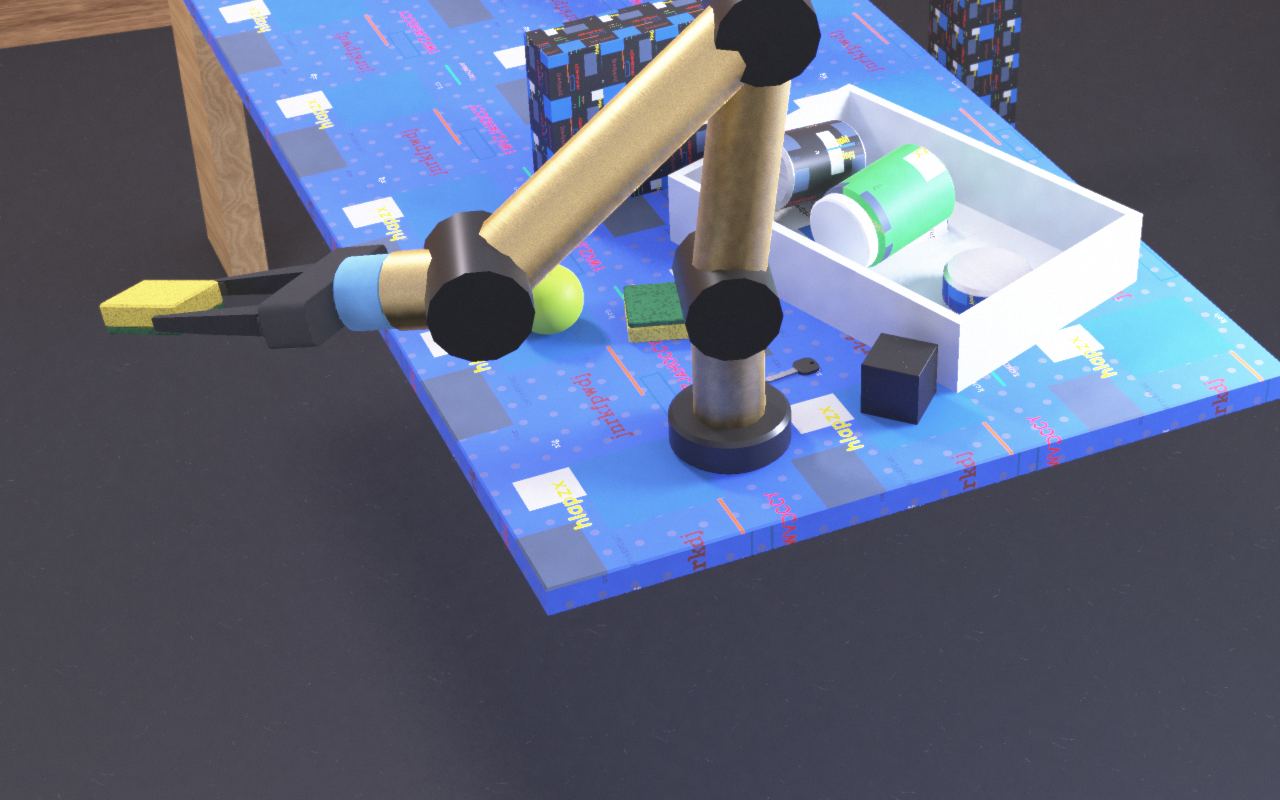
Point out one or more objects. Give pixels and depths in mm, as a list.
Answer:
- jar [884, 206]: 2273 mm
- can [817, 161]: 2345 mm

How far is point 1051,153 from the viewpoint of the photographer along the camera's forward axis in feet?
13.695

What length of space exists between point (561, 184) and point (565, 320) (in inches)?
16.53

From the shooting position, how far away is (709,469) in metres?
2.095

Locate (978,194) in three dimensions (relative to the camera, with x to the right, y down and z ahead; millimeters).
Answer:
(341, -207, 2421)

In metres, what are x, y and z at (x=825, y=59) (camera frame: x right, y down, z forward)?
(0.210, -0.385, 2.718)

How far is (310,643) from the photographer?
3.202 m

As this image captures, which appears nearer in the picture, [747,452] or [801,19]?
[801,19]

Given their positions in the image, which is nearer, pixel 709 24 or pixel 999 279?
pixel 709 24

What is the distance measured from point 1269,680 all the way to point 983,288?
1.055 m

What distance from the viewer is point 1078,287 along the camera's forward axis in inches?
88.70

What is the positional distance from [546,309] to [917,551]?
1196mm

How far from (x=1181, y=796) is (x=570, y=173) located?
1432 millimetres

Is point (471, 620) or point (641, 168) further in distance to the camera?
point (471, 620)

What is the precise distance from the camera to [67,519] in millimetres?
3443

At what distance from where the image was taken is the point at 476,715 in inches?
121.09

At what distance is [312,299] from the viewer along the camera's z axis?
187.0cm

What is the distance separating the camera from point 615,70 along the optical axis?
239.5 cm
